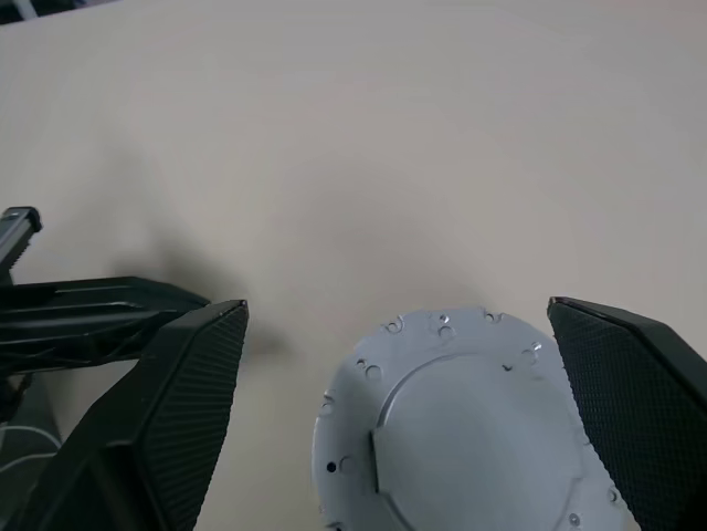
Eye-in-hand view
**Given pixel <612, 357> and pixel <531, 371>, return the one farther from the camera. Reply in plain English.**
Seen from the camera, of pixel <612, 357> and pixel <531, 371> the further one is pixel <531, 371>.

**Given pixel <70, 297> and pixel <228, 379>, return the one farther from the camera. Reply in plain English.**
Seen from the camera, of pixel <70, 297> and pixel <228, 379> the further one is pixel <70, 297>.

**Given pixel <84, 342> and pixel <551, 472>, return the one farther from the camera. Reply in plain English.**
Seen from the camera, of pixel <84, 342> and pixel <551, 472> the further one is pixel <84, 342>.

